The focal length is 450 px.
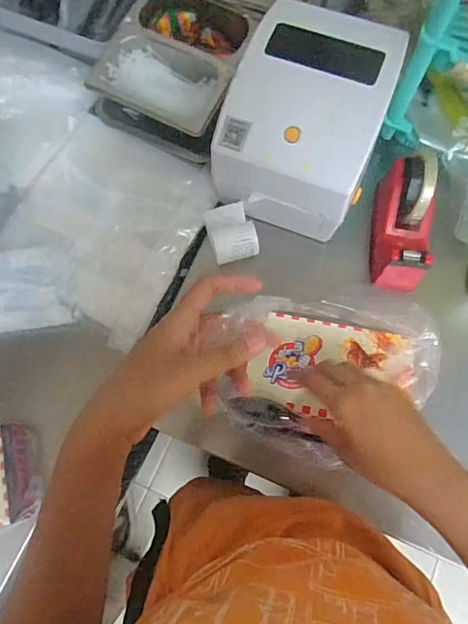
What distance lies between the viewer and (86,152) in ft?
2.079

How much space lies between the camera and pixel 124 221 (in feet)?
2.040

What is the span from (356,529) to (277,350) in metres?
0.181

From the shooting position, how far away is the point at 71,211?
2.035 ft

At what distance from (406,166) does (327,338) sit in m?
0.261

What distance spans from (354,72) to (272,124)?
10.8 centimetres

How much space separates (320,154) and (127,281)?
0.288 metres

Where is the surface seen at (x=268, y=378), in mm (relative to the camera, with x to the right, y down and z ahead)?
(36, 68, 467)

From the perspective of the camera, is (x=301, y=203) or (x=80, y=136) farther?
(x=80, y=136)

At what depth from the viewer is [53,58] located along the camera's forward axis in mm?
653

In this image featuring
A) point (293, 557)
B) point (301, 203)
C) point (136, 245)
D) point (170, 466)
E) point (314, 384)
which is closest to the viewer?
point (293, 557)

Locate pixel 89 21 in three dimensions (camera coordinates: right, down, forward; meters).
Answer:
(-0.224, -0.450, 0.701)

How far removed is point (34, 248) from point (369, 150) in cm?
42.8

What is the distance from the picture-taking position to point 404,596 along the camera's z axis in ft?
0.958

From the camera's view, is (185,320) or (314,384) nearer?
(185,320)

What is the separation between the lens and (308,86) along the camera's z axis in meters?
0.495

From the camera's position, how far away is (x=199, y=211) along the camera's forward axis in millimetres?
621

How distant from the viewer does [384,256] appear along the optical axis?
1.936 ft

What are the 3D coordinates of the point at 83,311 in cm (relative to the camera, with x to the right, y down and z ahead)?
(-19.3, -0.1, 58.1)

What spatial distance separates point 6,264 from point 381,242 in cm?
49.0

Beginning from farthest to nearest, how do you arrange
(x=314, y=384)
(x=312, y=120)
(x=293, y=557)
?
(x=312, y=120)
(x=314, y=384)
(x=293, y=557)

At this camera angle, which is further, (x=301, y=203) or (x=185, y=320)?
(x=301, y=203)

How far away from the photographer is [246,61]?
1.686ft
